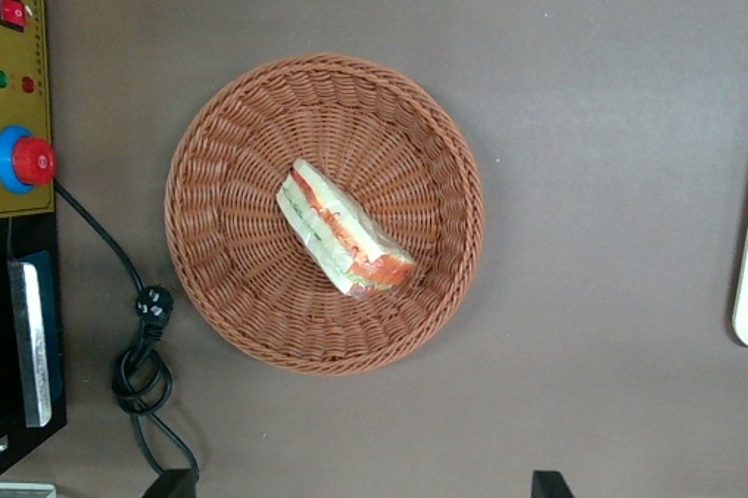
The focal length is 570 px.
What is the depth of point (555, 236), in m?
0.584
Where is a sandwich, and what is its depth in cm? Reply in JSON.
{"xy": [343, 230], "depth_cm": 47.7}
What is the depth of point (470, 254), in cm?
52.9
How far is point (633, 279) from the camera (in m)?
0.595
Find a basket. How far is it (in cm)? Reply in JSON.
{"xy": [230, 199], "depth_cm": 55.7}
